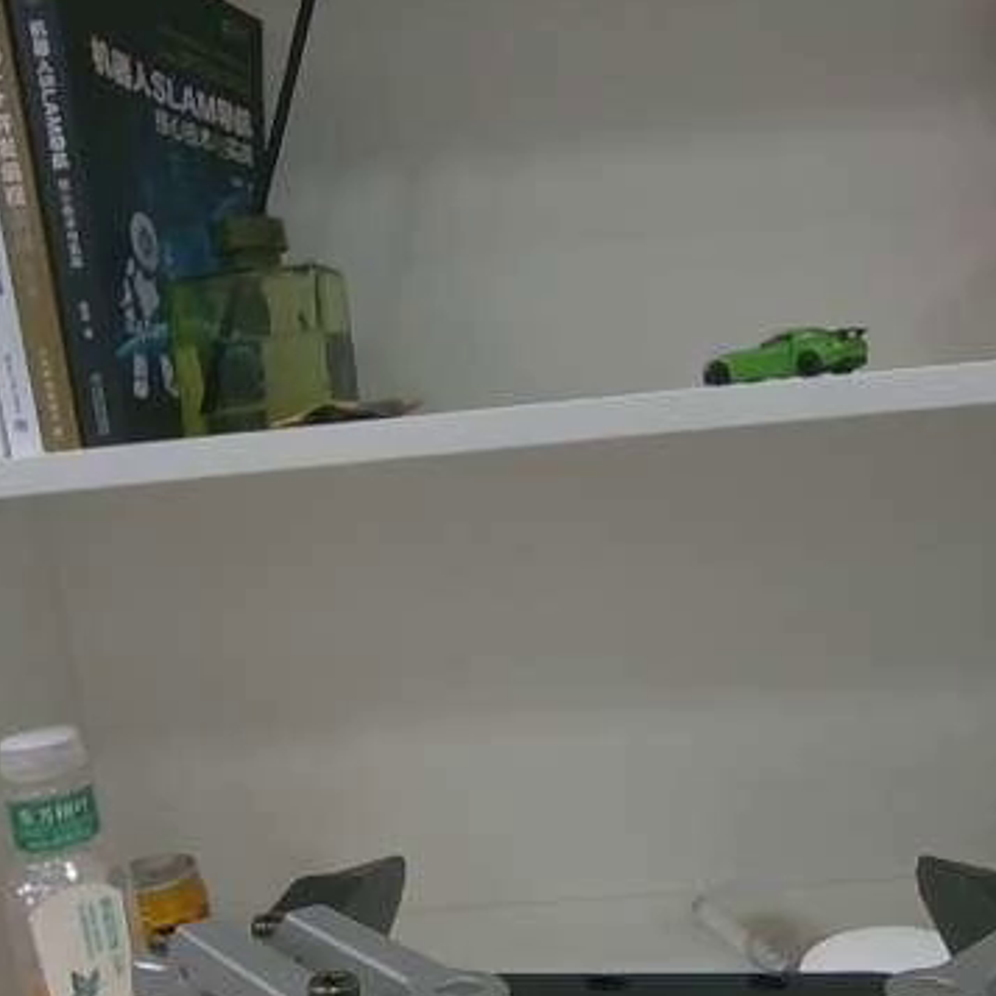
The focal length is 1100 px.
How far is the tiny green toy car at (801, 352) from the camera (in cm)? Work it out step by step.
Actual size ≈ 7.4 cm
Opposite edges: (713, 361), (866, 346)
Size in pixels = sqrt((866 - 713)^2 + (361 - 346)^2) = 154 px
Depth = focal length * actual size / size in pixels = 1100 * 7.4 / 154 = 52.9 cm
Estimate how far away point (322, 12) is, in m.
0.684
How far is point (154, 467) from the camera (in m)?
0.502
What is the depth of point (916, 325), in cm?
70.3
